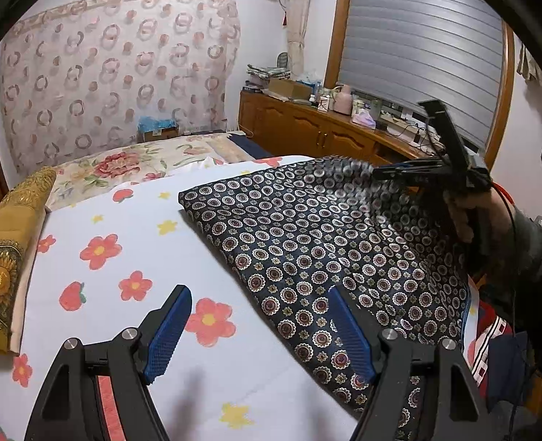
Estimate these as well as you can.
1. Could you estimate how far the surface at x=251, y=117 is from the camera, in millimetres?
about 1957 mm
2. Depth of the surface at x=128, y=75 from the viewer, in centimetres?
about 123.5 cm
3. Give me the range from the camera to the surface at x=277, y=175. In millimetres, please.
about 323 mm
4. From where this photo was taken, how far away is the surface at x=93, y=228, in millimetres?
about 214 mm
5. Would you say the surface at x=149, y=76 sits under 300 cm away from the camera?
yes
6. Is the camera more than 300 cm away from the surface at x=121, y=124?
no
